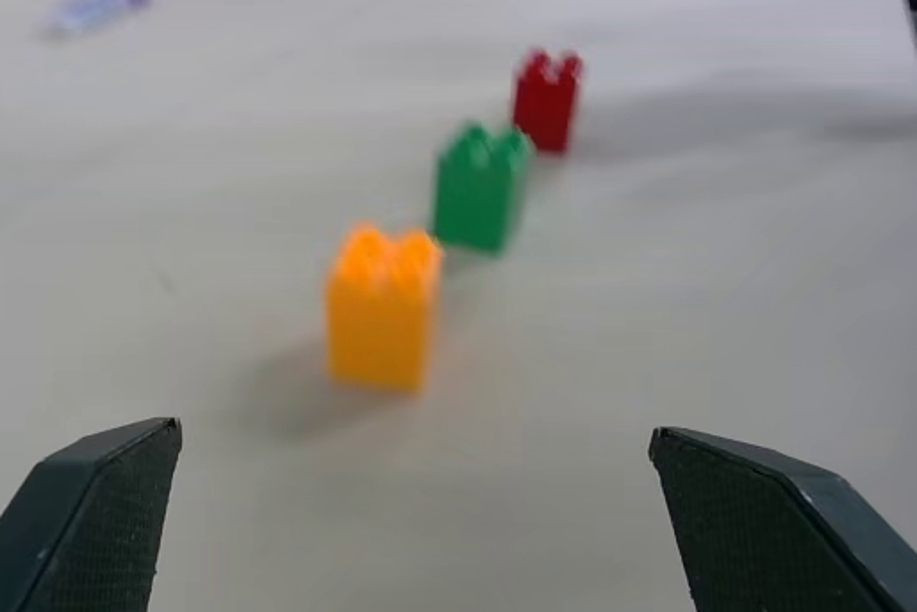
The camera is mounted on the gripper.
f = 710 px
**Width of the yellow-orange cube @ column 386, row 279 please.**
3 centimetres

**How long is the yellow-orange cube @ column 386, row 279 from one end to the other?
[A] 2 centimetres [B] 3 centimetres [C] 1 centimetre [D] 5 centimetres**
D

